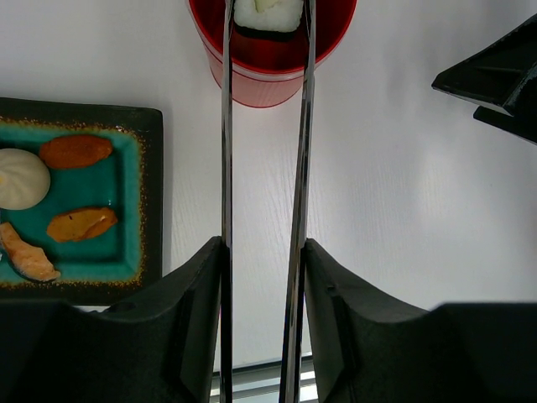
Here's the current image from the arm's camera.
Operator: If x were measured leftward from the right edge, which of the black tray at (155, 201) and the image centre would have the higher x, the centre or the object?
Robot: the object
Operator: Which word, left or right, makes 'the round cream ball at (21, 178) is not to the ___ of the gripper' true from the camera's view?
Robot: right
Operator: With the camera held level facing north, which way from centre lies the round cream ball at (21, 178), east or west?
Robot: west
